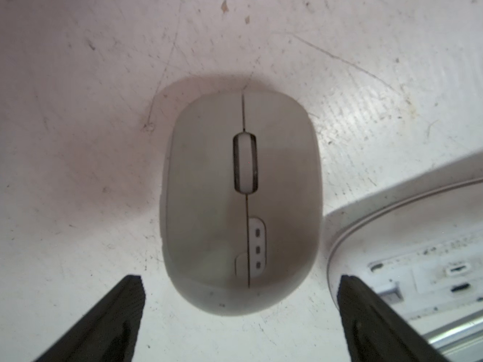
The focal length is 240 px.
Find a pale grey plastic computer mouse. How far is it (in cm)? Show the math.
Pixel: (241, 200)
Edge pixels: (241, 92), (241, 313)
Apparent size = 313 - 92 = 221 px
Physical size ~ 7.9 cm
Distance = focal length * physical size / apparent size = 240 * 7.9 / 221 = 8.6 cm
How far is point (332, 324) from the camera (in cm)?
15.6
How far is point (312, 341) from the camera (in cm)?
16.1
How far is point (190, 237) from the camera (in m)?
0.086
